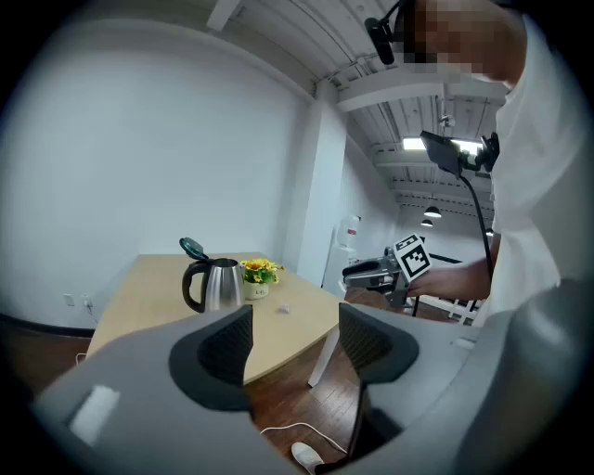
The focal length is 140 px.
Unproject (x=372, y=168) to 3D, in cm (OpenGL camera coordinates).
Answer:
(171.8, 156.1, -278.1)

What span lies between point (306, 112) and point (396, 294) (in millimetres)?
1963

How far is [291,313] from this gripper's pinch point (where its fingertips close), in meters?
0.50

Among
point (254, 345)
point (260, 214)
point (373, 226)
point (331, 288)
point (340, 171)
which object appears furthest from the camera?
point (373, 226)

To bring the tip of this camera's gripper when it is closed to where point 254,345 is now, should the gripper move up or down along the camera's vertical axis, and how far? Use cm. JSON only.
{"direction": "down", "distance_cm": 27.1}

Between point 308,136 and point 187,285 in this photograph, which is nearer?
point 187,285

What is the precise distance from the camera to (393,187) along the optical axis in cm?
390.6

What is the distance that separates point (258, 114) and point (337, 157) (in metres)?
0.98

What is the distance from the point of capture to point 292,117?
1.26 meters

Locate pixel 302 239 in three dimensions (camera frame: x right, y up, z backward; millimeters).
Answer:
(50, -30, -1386)

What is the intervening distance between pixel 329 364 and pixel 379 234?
365.5 cm

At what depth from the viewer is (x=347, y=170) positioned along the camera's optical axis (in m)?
2.14

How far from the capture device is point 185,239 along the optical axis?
33.6cm

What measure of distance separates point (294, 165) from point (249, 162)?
52.1 cm

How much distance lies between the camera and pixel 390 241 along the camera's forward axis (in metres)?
4.73

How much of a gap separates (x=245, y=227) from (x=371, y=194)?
9.535ft

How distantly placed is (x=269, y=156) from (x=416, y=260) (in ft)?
4.50

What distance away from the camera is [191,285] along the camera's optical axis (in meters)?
0.56

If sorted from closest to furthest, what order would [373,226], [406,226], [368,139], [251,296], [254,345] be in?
[254,345] → [251,296] → [368,139] → [373,226] → [406,226]

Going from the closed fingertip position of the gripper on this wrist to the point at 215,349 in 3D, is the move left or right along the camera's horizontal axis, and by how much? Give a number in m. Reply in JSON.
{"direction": "left", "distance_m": 0.046}

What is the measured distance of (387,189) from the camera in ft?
12.05

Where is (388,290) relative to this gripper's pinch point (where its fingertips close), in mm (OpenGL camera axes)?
(194, -67, -158)

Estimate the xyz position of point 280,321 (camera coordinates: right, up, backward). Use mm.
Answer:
(-61, -317, -476)

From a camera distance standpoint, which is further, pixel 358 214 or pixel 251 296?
pixel 358 214

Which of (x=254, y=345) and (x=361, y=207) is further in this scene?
(x=361, y=207)

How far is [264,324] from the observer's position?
446 millimetres

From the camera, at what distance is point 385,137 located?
213.5 centimetres
